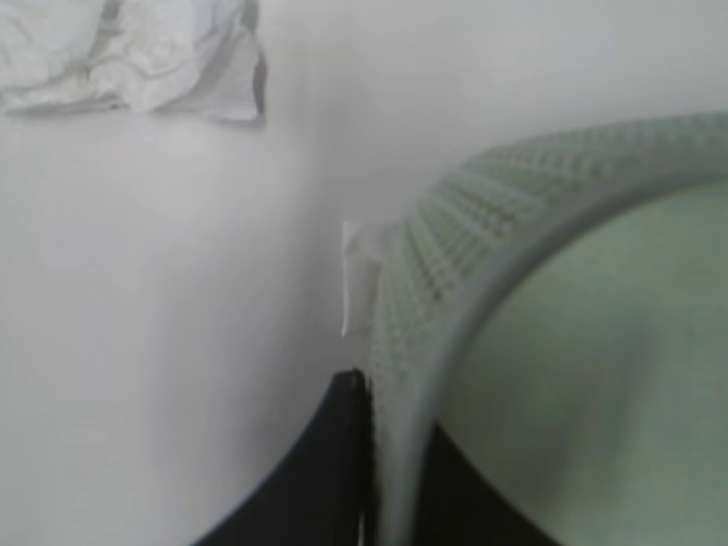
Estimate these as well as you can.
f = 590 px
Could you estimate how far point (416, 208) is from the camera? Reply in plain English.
The camera sees point (416, 208) at a depth of 19.8 cm.
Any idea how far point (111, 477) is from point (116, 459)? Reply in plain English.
The 3D distance between point (111, 477) and point (116, 459) comes to 0.7 cm.
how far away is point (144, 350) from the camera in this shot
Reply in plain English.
Point (144, 350) sits 20.4 cm from the camera.
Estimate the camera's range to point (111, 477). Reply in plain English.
Looking through the camera, point (111, 477) is about 21.4 cm away.
